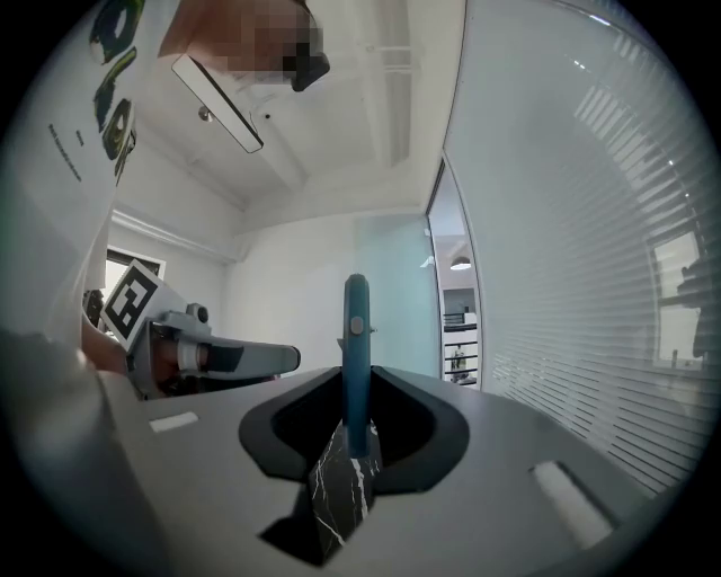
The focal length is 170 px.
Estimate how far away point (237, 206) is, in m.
2.565
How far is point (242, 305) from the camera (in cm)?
225.3
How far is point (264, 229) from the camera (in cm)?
242.4
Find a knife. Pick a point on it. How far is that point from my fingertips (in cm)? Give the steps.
Where the fingertips would meet: pixel (350, 364), depth ≈ 10.7 cm
Knife: pixel (356, 349), depth ≈ 9.6 cm
Ahead = object depth − fingertip depth = 9.6 − 10.7 = -1.1 cm
Right of the fingertips ≈ 0.5 cm
Down from the fingertips ≈ -1.5 cm
Distance = √(ahead² + right² + down²) = √((-1.1)² + 0.5² + (-1.5)²) = 1.9 cm
